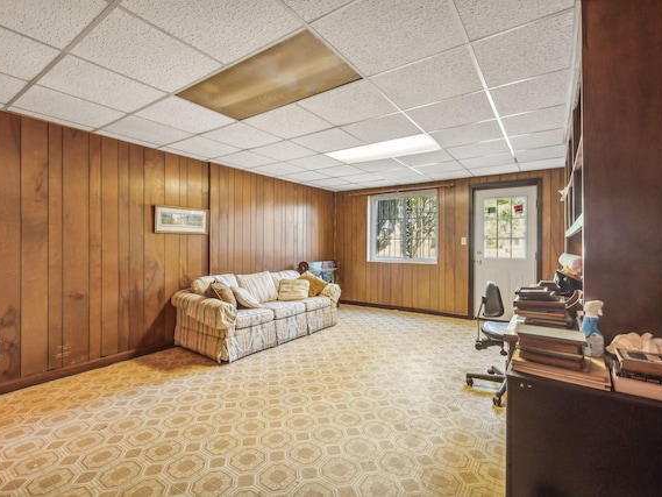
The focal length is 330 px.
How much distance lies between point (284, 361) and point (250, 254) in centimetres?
209

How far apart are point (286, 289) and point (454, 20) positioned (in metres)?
3.91

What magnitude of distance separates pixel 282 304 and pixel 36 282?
8.33 feet

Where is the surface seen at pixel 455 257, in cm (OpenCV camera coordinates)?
(214, 16, 573)

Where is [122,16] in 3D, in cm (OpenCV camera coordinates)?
(-104, -115, 160)

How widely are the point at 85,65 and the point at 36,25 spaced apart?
0.38 metres

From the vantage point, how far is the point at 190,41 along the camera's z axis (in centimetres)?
179

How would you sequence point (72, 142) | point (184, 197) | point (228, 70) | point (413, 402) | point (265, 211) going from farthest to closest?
point (265, 211), point (184, 197), point (72, 142), point (413, 402), point (228, 70)

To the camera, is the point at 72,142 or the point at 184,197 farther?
the point at 184,197

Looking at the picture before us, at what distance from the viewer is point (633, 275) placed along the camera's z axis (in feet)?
4.43

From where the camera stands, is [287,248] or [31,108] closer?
[31,108]

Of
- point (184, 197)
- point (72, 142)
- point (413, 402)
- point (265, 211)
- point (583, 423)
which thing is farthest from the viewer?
point (265, 211)

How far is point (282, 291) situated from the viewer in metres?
4.91

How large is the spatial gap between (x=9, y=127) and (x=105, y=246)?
1285 millimetres

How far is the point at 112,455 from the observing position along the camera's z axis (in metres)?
1.94

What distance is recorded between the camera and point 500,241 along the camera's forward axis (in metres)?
5.41

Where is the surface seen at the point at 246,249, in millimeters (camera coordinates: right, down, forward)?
(-1336, 18, 5057)

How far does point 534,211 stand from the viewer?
5140 mm

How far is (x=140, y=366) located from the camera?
3422mm

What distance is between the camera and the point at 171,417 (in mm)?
2388

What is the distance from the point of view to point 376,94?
2.46 metres

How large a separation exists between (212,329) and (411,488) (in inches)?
101

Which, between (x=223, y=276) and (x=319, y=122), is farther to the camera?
(x=223, y=276)
